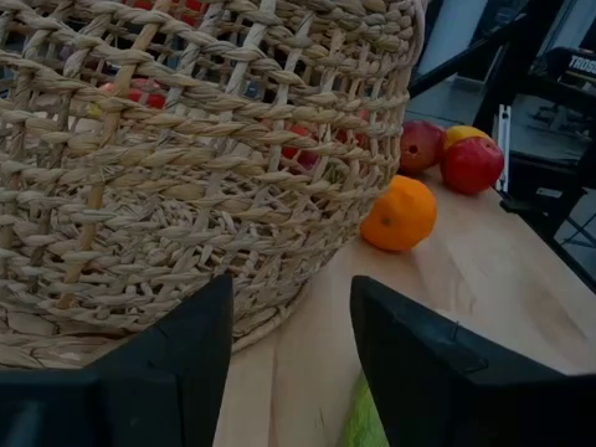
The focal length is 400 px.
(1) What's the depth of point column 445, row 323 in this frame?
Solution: 0.080 m.
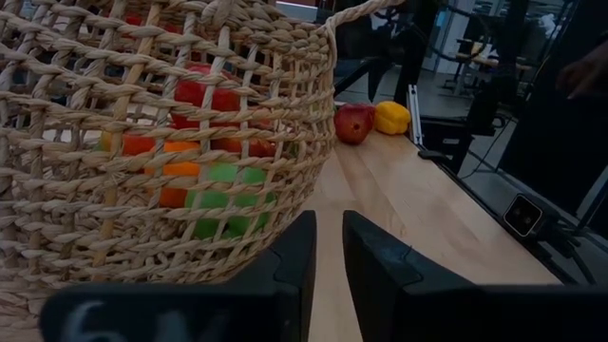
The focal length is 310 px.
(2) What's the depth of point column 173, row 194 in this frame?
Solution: 0.205 m.
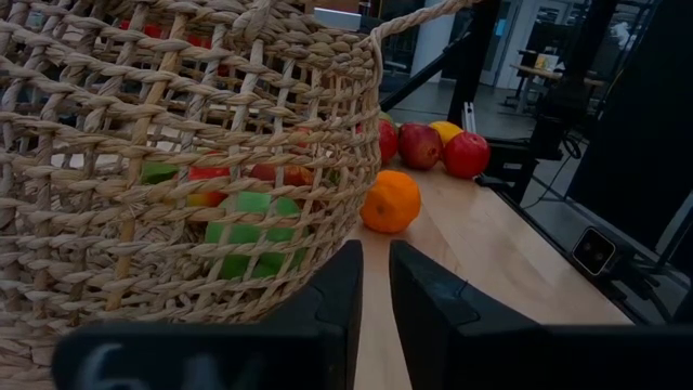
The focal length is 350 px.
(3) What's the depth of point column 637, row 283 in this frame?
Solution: 0.346 m.
